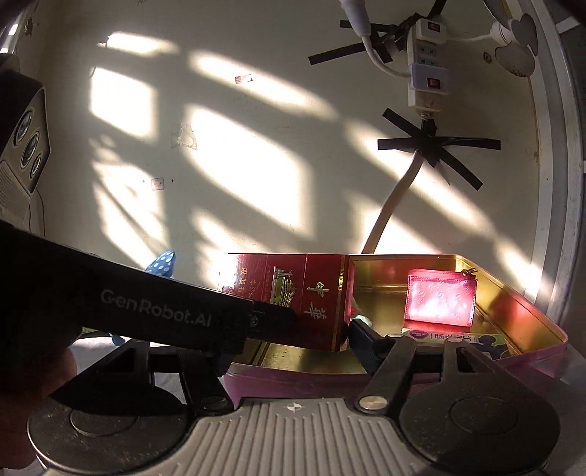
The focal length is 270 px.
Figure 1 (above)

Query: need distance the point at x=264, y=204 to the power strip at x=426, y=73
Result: About 342 millimeters
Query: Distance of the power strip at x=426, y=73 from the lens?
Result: About 287 millimeters
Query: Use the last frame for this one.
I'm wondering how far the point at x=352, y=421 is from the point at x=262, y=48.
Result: About 521 millimeters
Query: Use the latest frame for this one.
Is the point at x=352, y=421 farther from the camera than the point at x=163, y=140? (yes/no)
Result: No
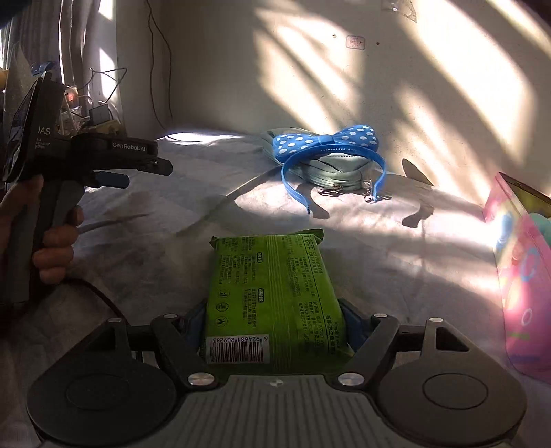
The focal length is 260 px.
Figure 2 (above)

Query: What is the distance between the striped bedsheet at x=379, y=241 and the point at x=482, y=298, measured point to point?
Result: About 114 millimeters
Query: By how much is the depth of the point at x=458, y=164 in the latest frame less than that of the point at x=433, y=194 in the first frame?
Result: 84 millimeters
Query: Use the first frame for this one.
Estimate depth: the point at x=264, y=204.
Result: About 459 millimeters
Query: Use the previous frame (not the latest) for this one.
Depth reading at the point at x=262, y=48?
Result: About 369 millimeters
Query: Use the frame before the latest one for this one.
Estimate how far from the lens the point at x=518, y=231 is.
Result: About 388 millimeters
